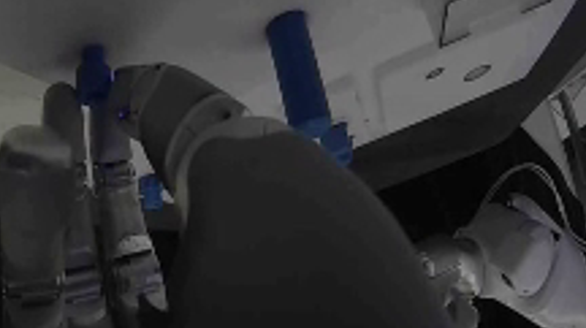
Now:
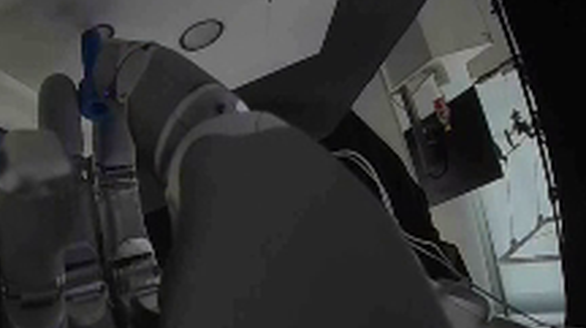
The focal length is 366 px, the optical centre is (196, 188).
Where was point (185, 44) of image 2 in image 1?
[464, 78]
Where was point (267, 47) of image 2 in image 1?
[497, 77]
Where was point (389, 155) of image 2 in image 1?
[548, 165]
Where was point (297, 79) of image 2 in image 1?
[502, 97]
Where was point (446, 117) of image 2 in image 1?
out of view
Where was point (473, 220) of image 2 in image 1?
out of view
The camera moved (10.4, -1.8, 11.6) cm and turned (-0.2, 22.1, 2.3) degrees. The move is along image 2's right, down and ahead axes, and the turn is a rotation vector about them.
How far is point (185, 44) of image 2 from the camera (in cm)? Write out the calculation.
Same point in image 1: (464, 78)
Lens distortion: too large to triangulate
Depth: about 17.1 cm
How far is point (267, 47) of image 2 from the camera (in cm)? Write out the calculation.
Same point in image 1: (497, 77)
Lens distortion: too large to triangulate
Depth: about 21.5 cm
